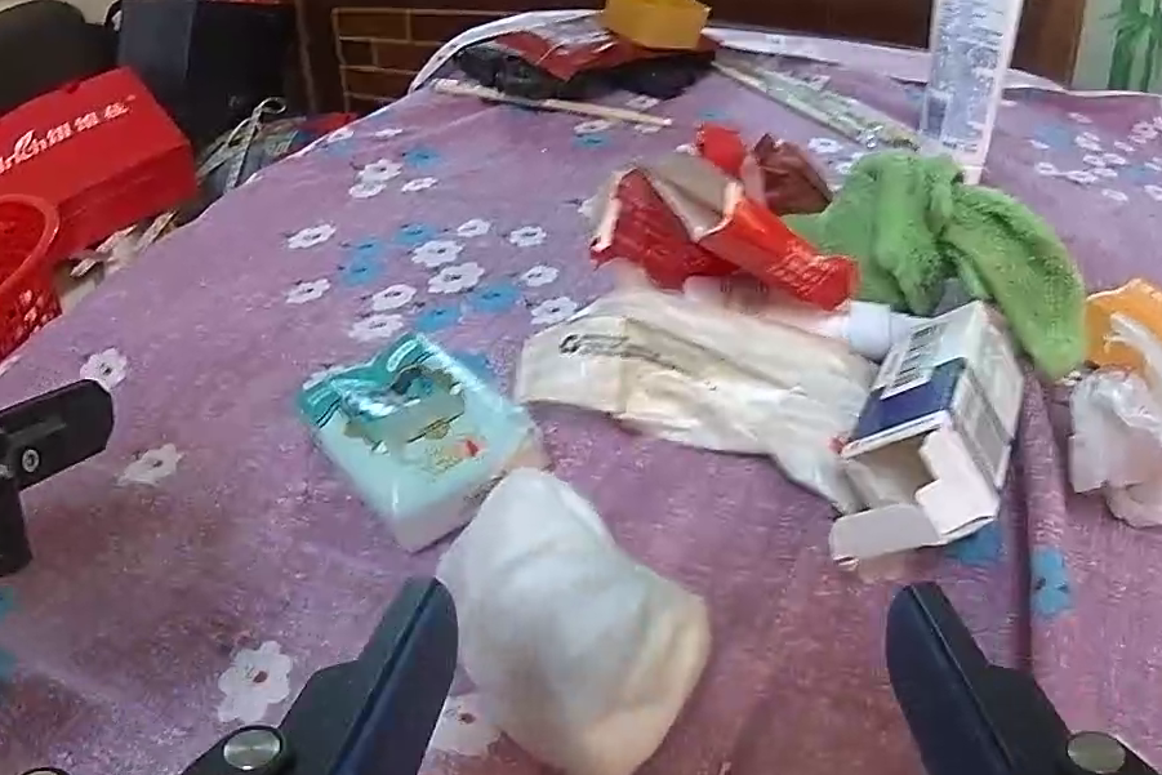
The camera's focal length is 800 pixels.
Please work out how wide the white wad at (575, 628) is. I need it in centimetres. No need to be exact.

About 6cm

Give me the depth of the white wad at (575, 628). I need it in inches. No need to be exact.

About 6in

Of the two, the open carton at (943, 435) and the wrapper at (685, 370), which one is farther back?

The wrapper

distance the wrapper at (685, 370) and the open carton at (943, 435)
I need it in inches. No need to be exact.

About 3in

